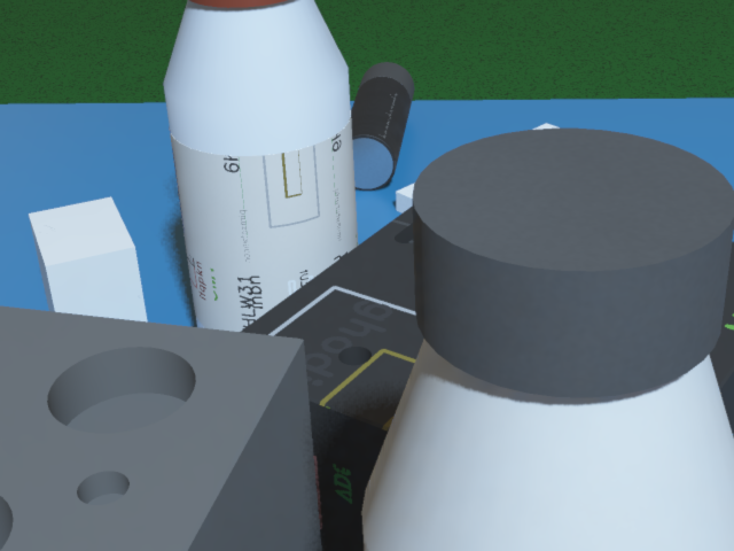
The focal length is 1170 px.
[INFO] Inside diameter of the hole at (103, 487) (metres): 0.007 m
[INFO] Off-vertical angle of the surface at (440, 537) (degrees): 19 degrees
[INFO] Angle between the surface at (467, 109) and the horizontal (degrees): 0 degrees
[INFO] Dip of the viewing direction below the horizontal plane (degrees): 30 degrees
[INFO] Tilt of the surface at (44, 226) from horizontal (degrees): 0 degrees
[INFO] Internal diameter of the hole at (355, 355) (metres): 0.007 m
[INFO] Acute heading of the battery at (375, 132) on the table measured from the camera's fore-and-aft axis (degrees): 9 degrees
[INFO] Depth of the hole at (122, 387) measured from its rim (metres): 0.009 m
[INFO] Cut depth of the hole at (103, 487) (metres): 0.004 m
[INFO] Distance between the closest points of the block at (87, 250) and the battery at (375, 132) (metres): 0.088 m
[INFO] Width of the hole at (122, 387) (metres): 0.023 m
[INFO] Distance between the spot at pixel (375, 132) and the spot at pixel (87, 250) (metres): 0.123 m
